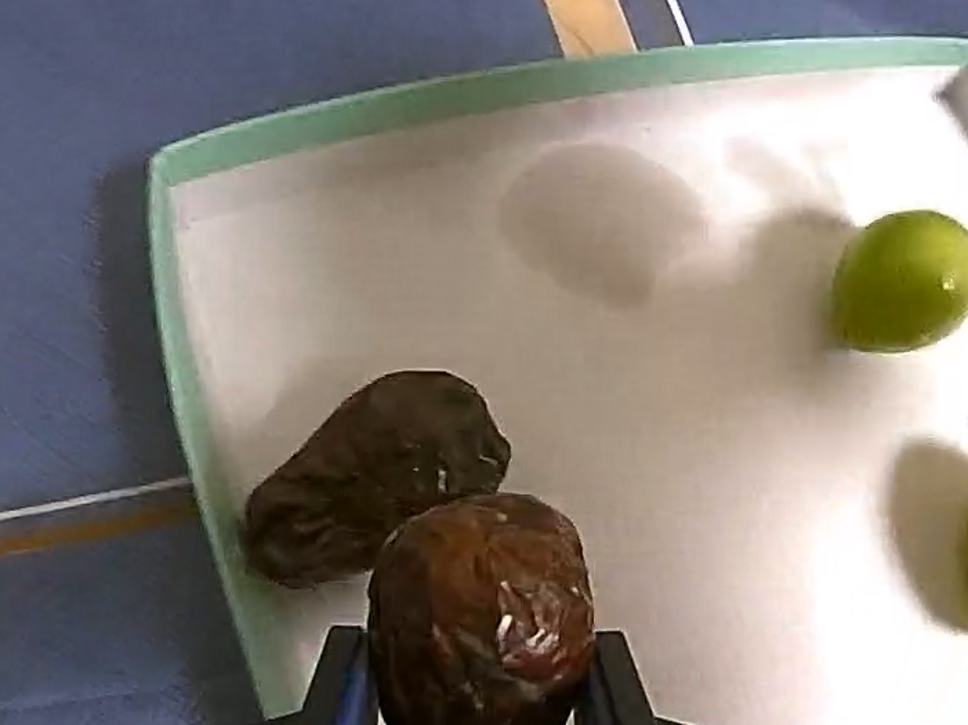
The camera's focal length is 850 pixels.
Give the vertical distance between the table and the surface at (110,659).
0.000 metres

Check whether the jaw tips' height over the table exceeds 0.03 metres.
Yep

